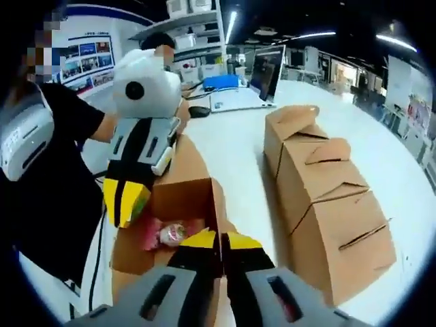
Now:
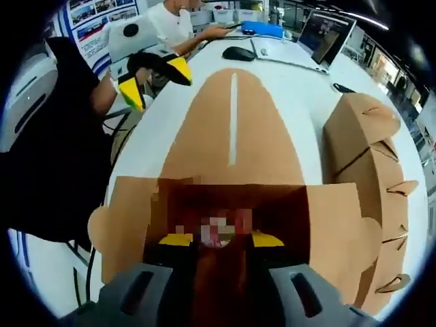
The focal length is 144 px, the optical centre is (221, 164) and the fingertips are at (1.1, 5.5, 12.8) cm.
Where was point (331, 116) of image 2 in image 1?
[264, 139]
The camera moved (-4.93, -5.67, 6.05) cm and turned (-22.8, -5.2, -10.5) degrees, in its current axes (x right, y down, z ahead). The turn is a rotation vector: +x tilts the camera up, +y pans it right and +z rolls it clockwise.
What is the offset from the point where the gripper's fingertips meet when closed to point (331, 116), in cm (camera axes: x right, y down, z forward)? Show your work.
Match in image 1: (264, 139)
Lens distortion: too large to triangulate
Estimated depth ≈ 17.1 cm
Right of the camera ≈ 17.6 cm
Down from the camera ≈ -7.6 cm
From the fingertips = (right, down, depth) − fingertips = (17.6, -7.6, 17.1) − (1.1, 5.5, 12.8) = (16.5, -13.1, 4.3) cm
Between the fingers? no
